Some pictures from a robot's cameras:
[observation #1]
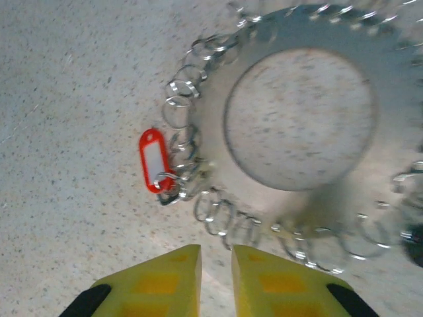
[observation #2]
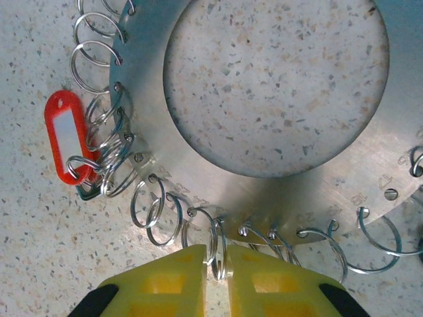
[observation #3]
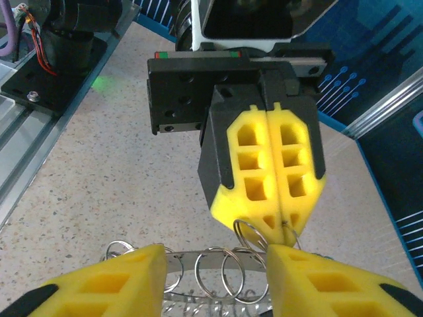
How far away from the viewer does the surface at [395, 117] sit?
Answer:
30 in
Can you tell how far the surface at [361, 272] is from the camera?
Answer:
3 in
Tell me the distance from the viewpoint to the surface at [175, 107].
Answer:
5 in
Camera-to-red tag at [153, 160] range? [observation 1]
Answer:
7 in
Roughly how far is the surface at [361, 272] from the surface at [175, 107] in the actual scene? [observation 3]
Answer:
4 in
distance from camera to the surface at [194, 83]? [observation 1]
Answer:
7 in
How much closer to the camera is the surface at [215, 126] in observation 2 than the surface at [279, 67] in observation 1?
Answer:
2 in
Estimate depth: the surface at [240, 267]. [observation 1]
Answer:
3 in
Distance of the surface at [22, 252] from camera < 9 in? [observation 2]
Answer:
yes
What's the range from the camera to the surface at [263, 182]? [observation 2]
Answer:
4 in
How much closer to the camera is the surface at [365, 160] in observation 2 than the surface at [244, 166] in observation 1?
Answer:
3 in
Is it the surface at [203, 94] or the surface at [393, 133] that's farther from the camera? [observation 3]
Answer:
the surface at [393, 133]
